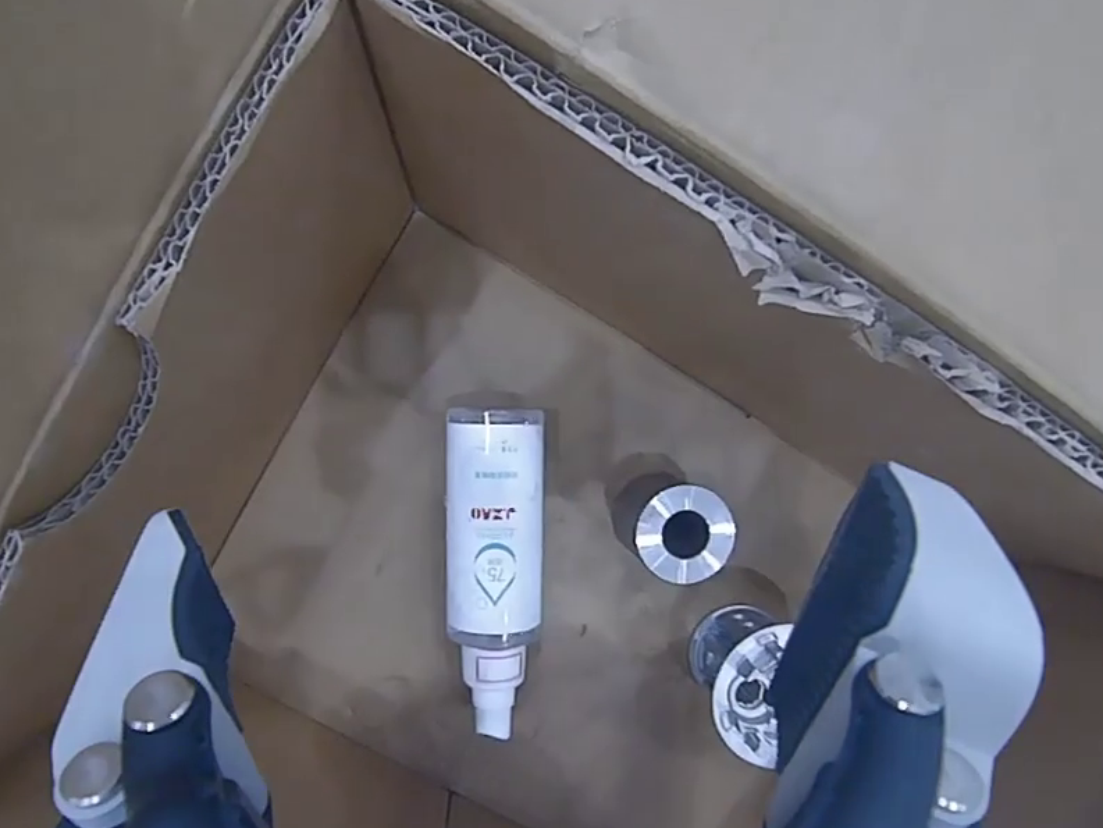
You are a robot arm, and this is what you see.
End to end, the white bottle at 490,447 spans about 5.3 inches.
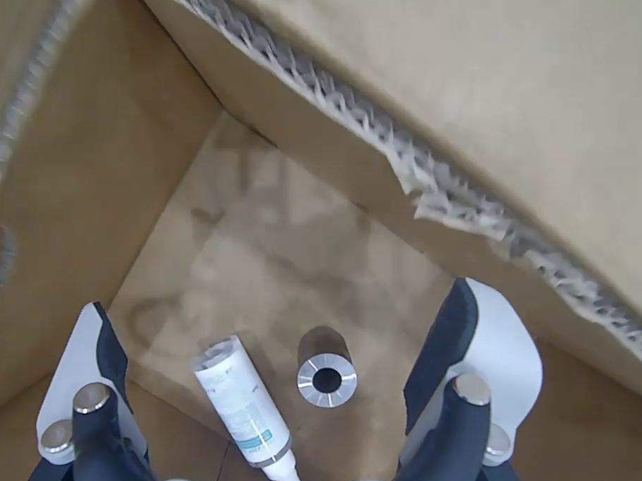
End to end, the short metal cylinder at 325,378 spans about 2.3 inches.
